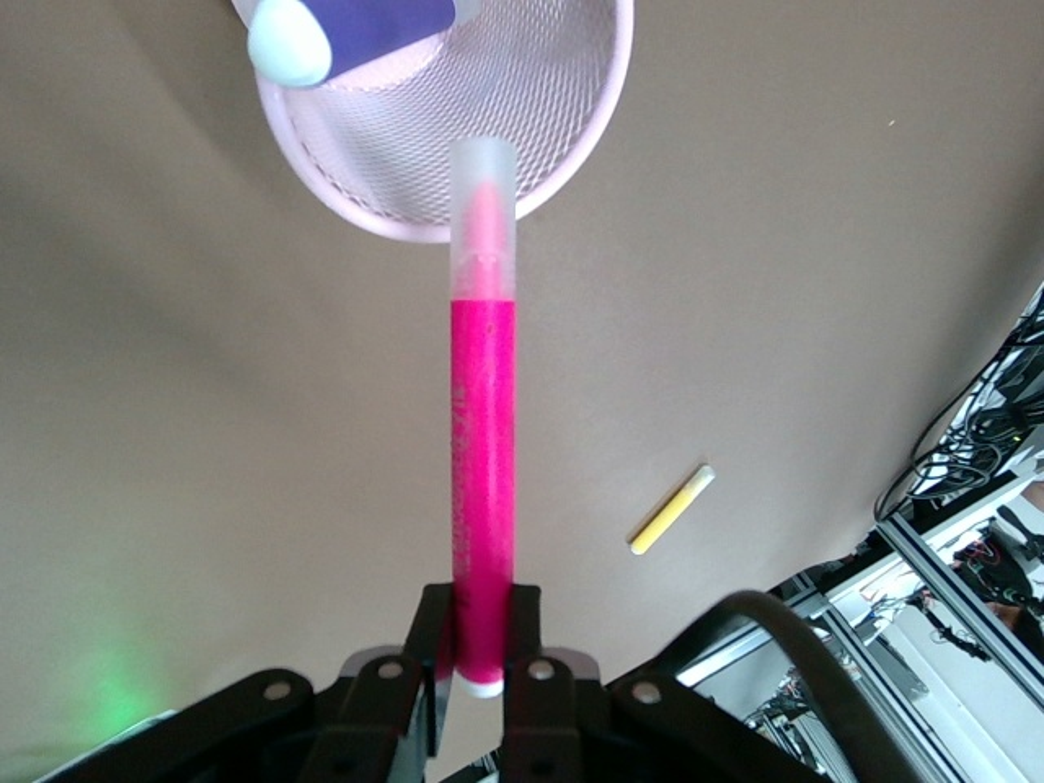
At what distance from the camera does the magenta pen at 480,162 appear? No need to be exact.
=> 0.14 m
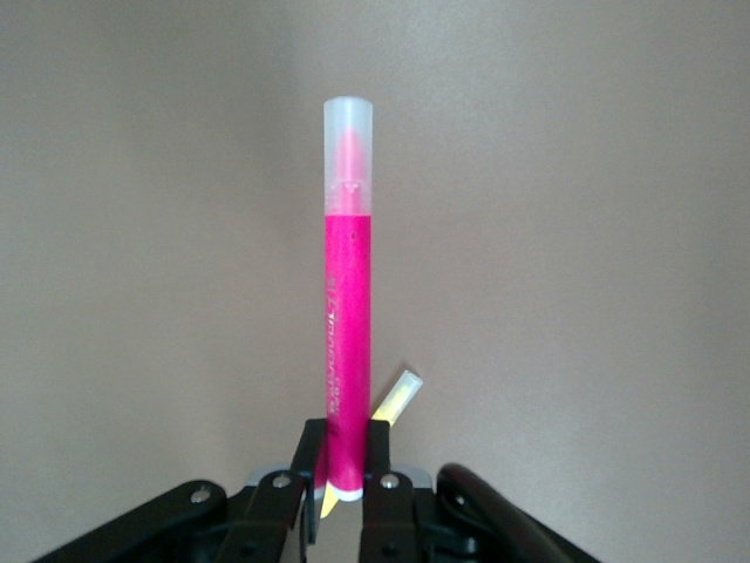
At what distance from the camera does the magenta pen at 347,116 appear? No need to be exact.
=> 0.13 m
